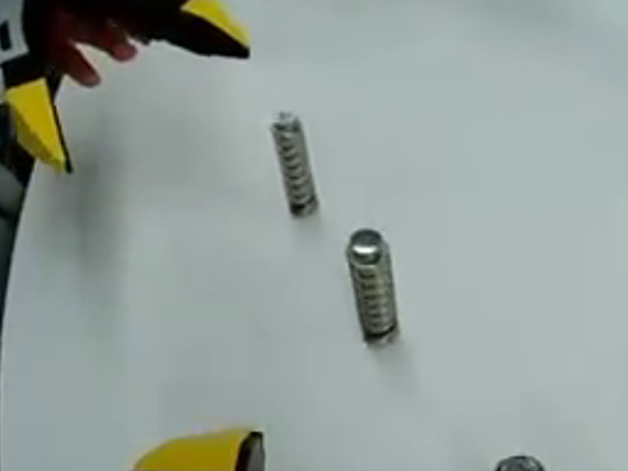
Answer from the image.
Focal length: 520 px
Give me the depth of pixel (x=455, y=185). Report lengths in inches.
11.2
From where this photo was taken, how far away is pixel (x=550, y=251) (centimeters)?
23.8
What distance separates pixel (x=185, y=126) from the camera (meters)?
0.376
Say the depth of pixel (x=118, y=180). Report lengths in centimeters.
34.1
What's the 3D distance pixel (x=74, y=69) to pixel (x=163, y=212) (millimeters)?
114
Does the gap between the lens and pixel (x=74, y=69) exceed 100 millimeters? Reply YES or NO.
YES
